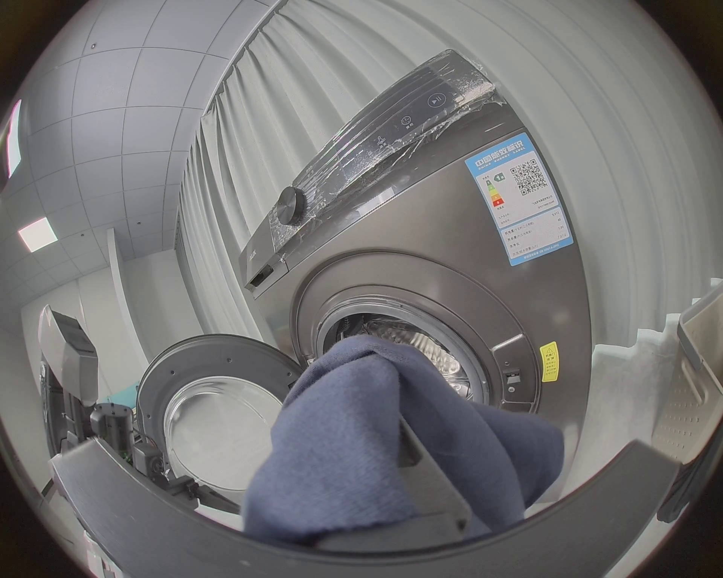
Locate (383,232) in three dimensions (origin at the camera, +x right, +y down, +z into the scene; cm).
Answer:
(2.4, -6.5, 22.2)

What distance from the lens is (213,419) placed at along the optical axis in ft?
0.96

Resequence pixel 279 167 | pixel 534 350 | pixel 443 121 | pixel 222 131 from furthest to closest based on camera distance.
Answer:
pixel 222 131 > pixel 279 167 > pixel 534 350 > pixel 443 121

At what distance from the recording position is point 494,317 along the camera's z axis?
0.19 meters

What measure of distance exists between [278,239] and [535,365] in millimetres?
415

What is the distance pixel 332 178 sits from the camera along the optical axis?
0.748 feet

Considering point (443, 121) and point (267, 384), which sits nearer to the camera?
point (443, 121)

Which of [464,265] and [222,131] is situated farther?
[222,131]

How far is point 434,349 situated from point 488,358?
1.245ft

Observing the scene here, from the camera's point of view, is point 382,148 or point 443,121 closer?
point 443,121

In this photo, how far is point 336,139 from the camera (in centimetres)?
21.5

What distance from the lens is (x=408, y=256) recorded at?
22.0 cm

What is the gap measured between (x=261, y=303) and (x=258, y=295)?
0.02m

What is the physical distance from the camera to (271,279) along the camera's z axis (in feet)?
1.27

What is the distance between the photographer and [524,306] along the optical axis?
0.16 metres

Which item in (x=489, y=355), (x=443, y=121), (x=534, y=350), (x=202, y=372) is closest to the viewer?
(x=443, y=121)

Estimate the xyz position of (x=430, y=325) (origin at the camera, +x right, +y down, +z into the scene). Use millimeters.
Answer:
(84, 46, 231)

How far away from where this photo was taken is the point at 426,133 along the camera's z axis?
5.98 inches

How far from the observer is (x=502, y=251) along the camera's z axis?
0.529ft

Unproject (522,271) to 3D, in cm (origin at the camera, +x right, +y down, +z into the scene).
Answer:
(15.4, -1.6, 15.5)

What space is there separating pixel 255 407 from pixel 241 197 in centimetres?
137.4

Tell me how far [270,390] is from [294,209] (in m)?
0.36
